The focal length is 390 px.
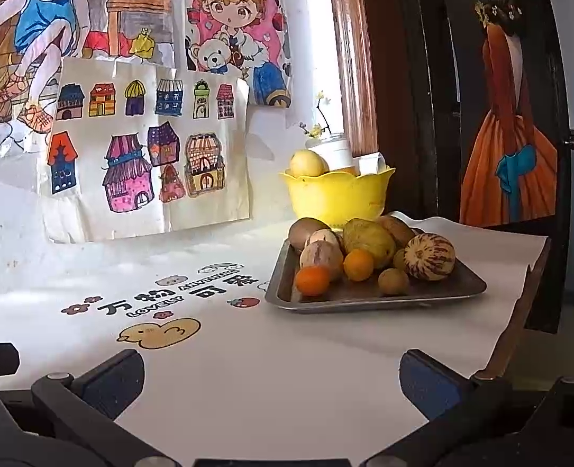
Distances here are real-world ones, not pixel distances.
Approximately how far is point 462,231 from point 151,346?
52.8 cm

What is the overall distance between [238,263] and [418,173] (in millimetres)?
607

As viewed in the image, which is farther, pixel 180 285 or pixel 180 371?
pixel 180 285

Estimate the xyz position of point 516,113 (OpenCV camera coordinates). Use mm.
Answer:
(726, -389, 1061)

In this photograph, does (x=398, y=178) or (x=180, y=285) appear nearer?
(x=180, y=285)

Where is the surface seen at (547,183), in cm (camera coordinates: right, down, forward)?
(92.3, -18.9, 117.9)

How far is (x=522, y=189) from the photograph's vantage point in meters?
1.113

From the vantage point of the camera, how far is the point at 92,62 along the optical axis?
45.8cm

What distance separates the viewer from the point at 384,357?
0.828 feet

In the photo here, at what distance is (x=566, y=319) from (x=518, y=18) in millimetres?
1302

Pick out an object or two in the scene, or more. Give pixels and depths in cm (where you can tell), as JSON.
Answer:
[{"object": "table", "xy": [294, 369], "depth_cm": 24.7}, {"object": "brown kiwi", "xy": [303, 230]}, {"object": "flat rectangular grey metal tray", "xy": [453, 287]}, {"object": "large yellow-green mango-like fruit", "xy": [368, 240], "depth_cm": 43.2}]

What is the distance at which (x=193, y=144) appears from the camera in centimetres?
61.7

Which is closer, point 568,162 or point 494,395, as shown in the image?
point 494,395

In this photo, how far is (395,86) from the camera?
2.723 ft

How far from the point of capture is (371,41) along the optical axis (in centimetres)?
74.6

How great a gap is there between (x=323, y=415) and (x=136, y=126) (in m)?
0.485

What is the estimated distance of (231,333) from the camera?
30.5cm

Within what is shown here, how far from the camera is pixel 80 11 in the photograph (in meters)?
0.444
